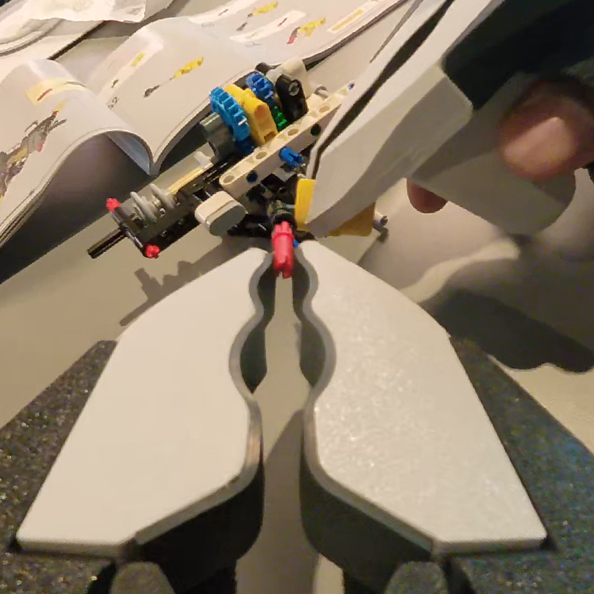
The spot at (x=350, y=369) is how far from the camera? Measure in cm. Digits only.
8.9
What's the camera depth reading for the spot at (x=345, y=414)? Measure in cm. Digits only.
8.0
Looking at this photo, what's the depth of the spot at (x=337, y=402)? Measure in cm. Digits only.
8.2
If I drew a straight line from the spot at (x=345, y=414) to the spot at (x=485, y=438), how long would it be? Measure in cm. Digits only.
2.0
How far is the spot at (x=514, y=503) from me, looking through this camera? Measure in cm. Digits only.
6.8
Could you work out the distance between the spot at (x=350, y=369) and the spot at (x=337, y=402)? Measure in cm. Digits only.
0.8
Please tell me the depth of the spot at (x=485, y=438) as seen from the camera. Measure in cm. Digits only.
7.7
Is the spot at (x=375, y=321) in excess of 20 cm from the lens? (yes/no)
no
